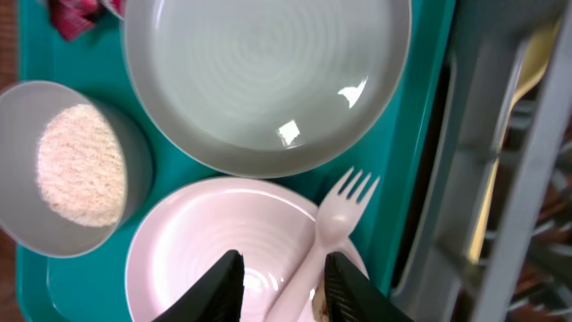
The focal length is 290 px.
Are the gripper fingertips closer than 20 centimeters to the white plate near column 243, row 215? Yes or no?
yes
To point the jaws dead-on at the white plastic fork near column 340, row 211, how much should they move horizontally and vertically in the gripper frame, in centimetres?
3.6 to the right, 3.6 down
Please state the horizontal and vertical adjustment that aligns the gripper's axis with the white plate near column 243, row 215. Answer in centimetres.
3.1 to the left, 5.9 down
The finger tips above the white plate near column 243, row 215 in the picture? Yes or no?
no
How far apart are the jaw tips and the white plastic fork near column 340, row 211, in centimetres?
9.8
